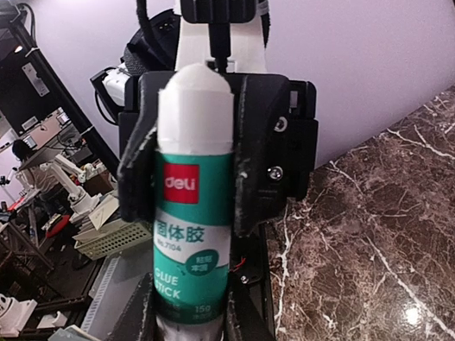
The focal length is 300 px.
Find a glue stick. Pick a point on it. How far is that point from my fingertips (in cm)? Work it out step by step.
Where the fingertips would meet: at (189, 284), depth ≈ 9.4 cm
Glue stick: at (193, 180), depth ≈ 7.3 cm
Forward = object depth - fingertip depth = 7.3 - 9.4 = -2.1 cm
Right of the fingertips ≈ 0.1 cm
Down from the fingertips ≈ -4.0 cm
Distance = √(forward² + right² + down²) = √((-2.1)² + 0.1² + (-4.0)²) = 4.5 cm
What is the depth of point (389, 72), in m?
0.58
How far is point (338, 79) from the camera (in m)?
0.61
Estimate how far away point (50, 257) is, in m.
3.19
